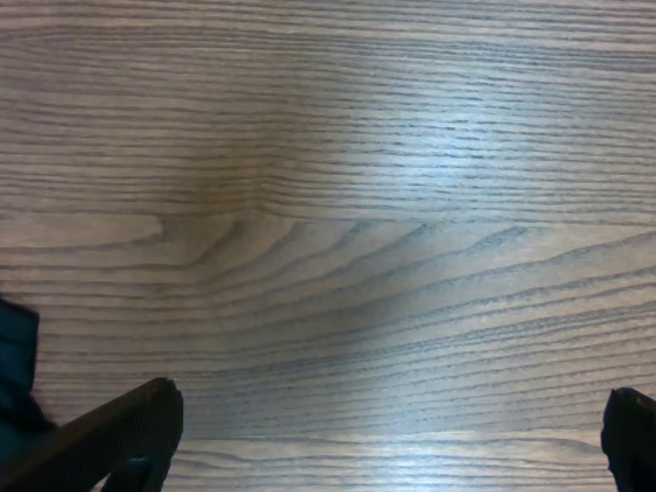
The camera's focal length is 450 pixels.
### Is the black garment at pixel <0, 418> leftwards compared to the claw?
Yes.

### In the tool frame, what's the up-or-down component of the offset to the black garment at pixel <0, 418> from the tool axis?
9.9 cm down.

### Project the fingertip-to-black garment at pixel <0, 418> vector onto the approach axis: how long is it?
8.6 cm.

